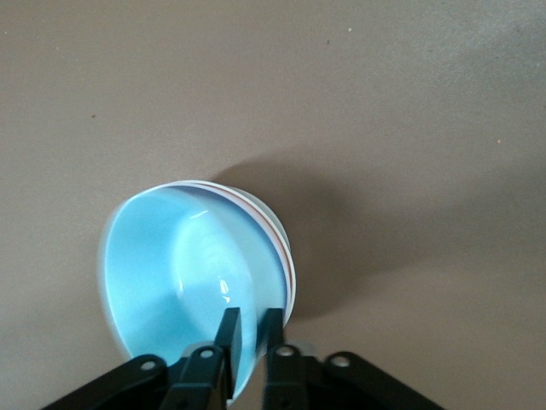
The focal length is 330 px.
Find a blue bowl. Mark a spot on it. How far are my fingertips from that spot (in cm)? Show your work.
Where the fingertips would meet: at (253, 326), depth ≈ 16.4 cm
Blue bowl: at (192, 249), depth ≈ 21.2 cm
Forward = object depth − fingertip depth = 21.2 − 16.4 = 4.8 cm
Right of the fingertips ≈ -4.2 cm
Down from the fingertips ≈ -3.2 cm
Straight-line distance = √(forward² + right² + down²) = √(4.8² + (-4.2)² + (-3.2)²) = 7.1 cm
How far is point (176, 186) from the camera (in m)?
0.174
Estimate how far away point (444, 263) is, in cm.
20.5
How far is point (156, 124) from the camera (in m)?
0.229
